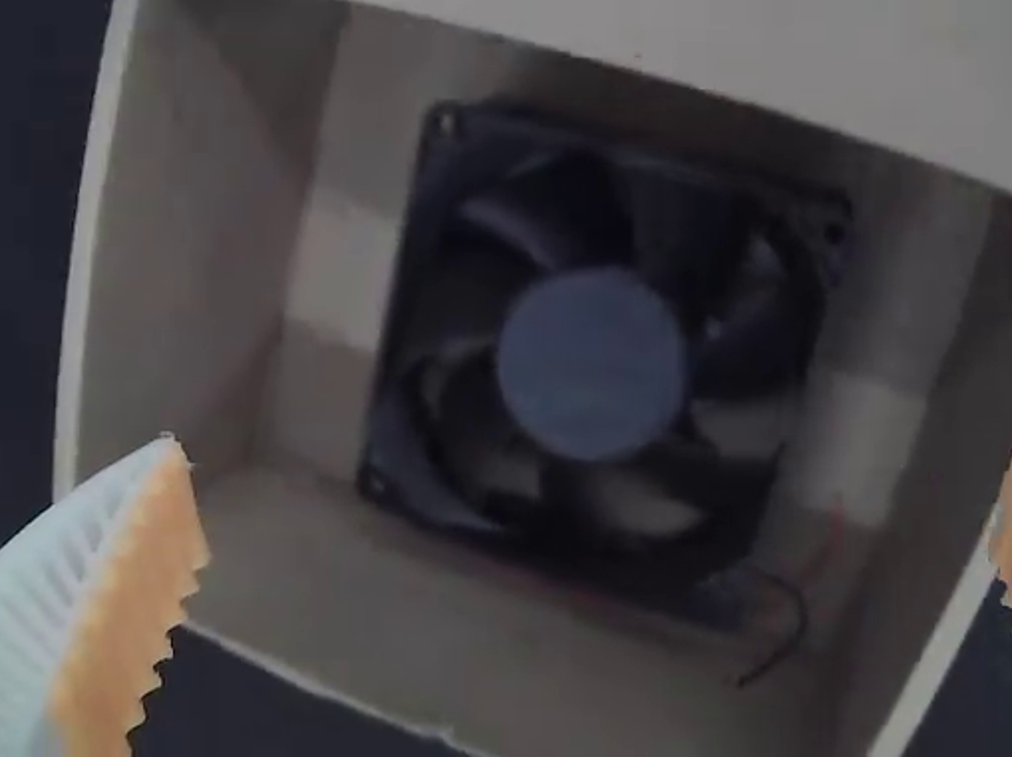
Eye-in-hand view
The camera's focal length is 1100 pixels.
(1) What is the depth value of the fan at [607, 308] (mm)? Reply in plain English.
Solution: Relative to the camera, the fan at [607, 308] sits at a depth of 237 millimeters.
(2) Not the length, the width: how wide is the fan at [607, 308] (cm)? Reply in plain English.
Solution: The width of the fan at [607, 308] is 9.2 centimeters.
